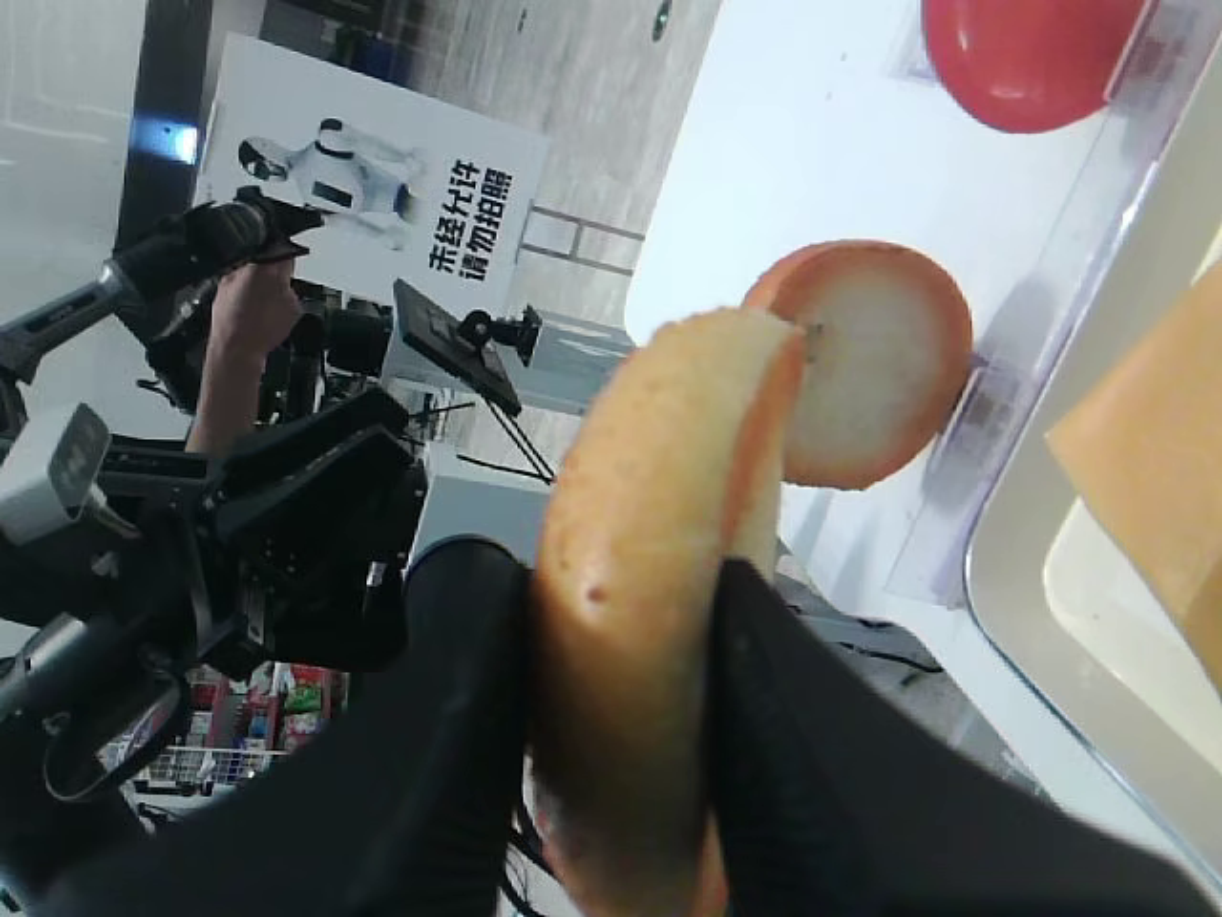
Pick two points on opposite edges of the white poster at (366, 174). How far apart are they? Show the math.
Physical size ≈ 67.9 cm
Edges: (331, 285), (394, 87)
Size in pixels = √((394 − 331)² + (285 − 87)²) = 208 px
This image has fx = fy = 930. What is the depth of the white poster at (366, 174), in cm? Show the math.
Depth = focal length × physical size ÷ size in pixels = 930 × 67.9 ÷ 208 = 303.6 cm
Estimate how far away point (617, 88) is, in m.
4.176
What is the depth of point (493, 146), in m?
3.069
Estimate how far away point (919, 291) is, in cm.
33.8
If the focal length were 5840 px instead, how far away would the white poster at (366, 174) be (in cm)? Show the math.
Depth = focal length × physical size ÷ size in pixels = 5840 × 67.9 ÷ 208 = 1906.4 cm
